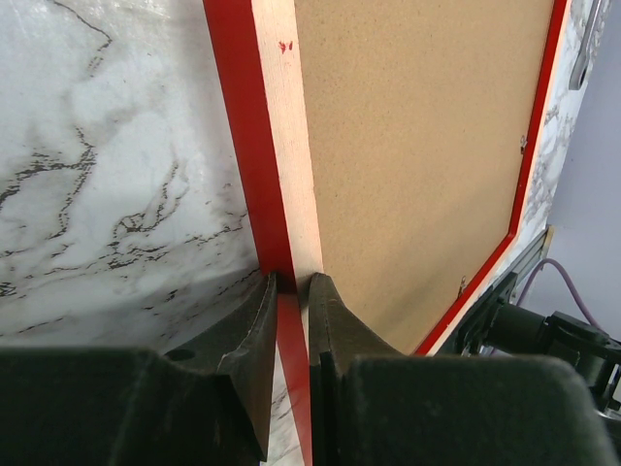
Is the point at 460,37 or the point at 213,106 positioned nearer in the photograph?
the point at 213,106

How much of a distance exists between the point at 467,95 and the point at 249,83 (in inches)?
6.80

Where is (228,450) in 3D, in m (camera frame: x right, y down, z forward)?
(-0.015, 0.038, 0.067)

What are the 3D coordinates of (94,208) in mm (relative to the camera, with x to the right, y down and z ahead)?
(-57, -8, 99)

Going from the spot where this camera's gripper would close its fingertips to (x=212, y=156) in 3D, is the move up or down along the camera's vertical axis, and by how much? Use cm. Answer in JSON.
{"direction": "up", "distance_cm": 4.5}

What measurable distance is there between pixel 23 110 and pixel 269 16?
63mm

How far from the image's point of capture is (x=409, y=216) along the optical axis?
8.76 inches

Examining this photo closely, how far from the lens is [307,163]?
0.127m

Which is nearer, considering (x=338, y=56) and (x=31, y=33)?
(x=31, y=33)

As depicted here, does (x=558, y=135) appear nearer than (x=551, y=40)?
No

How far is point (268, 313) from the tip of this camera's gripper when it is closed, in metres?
0.044

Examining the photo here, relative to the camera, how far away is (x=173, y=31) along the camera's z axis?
10.0cm

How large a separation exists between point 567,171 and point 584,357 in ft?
1.196

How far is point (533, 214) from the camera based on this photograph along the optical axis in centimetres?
55.7

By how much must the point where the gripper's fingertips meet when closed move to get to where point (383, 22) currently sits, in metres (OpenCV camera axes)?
(0.035, -0.104, 0.001)

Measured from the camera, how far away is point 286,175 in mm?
122

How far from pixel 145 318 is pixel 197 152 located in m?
0.055

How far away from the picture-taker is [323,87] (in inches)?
5.38

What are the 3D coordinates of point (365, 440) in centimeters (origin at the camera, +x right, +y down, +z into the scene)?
(0.4, 1.6, 2.9)

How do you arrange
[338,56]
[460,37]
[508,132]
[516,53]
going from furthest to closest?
[508,132] → [516,53] → [460,37] → [338,56]

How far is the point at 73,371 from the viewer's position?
1.29 inches

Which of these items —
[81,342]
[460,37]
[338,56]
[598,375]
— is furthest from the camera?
[598,375]

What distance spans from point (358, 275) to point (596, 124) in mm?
608

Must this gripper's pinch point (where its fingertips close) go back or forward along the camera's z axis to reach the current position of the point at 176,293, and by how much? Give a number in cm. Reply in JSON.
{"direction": "back", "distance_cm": 2.3}

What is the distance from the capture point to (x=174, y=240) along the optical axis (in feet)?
0.393

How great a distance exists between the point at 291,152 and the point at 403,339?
0.669 ft

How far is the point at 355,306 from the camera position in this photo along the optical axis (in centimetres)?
20.6
